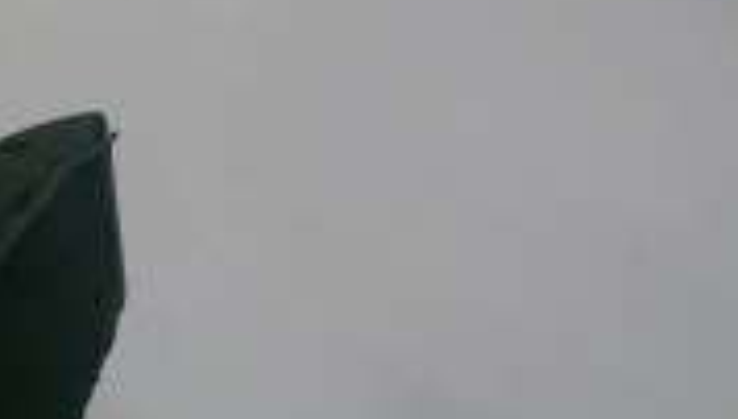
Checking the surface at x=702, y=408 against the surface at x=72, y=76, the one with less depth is the surface at x=702, y=408.
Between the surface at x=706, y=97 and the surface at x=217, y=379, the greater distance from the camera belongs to the surface at x=706, y=97.
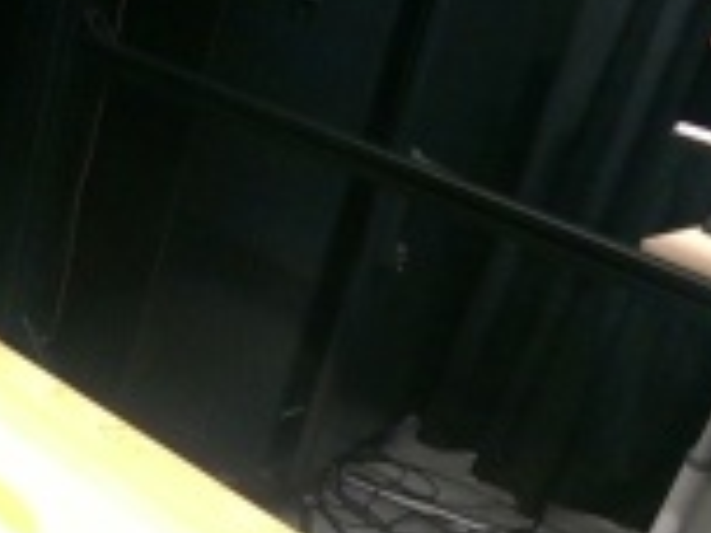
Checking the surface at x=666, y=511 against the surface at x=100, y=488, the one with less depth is the surface at x=100, y=488.
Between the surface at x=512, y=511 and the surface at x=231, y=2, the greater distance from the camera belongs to the surface at x=512, y=511.
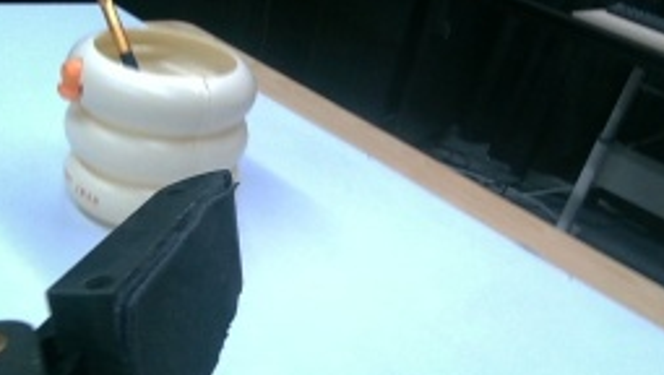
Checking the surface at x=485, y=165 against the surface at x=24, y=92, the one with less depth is the surface at x=24, y=92.
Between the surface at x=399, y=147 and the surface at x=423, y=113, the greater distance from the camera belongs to the surface at x=423, y=113.
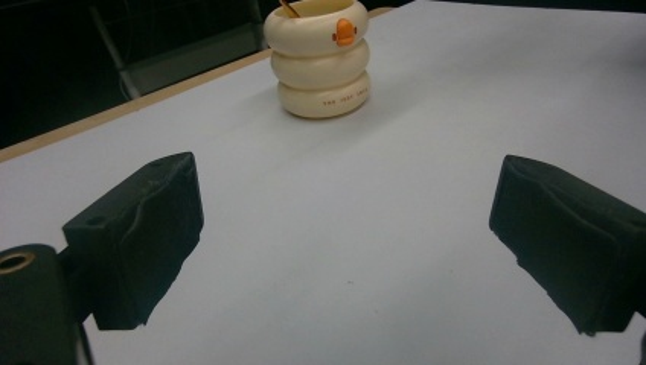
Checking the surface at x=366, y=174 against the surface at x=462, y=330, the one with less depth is the surface at x=462, y=330.
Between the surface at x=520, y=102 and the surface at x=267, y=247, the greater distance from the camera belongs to the surface at x=520, y=102.
